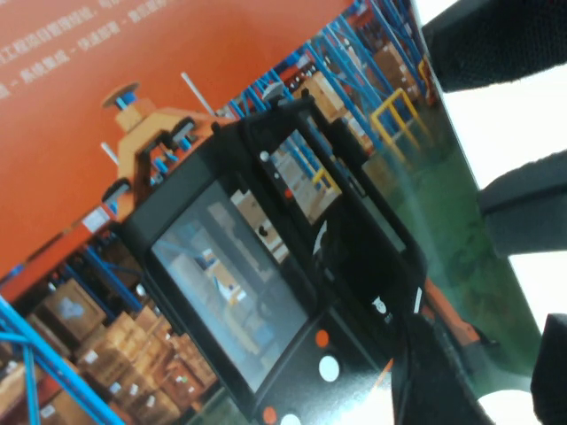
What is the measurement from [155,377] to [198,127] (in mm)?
70

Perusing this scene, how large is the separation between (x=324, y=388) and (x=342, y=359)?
0.011 m

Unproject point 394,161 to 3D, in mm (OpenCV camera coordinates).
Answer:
(42, -21, 196)

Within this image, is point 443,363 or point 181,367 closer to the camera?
point 443,363

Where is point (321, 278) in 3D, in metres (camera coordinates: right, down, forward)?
(0.014, 0.019, 0.174)

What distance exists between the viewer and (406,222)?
19.5 cm

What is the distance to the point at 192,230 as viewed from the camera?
0.151m

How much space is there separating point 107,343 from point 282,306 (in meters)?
0.054

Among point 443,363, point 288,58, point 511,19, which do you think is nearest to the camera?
point 443,363

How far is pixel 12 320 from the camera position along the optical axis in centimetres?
12.0

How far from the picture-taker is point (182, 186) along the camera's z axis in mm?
151

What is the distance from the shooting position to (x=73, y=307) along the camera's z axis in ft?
0.422

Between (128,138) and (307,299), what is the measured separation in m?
0.073

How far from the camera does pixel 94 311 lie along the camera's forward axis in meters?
0.131

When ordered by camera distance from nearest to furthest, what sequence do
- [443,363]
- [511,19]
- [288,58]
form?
1. [443,363]
2. [511,19]
3. [288,58]

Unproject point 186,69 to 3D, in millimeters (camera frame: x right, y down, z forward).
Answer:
(-27, -44, 157)

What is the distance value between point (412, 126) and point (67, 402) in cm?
14.7

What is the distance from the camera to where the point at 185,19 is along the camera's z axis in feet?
0.519

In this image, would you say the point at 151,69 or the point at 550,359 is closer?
the point at 550,359

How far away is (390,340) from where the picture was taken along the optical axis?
18.4 cm

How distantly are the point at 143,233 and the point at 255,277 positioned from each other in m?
0.037

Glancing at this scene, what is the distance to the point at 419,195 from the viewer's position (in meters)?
0.199
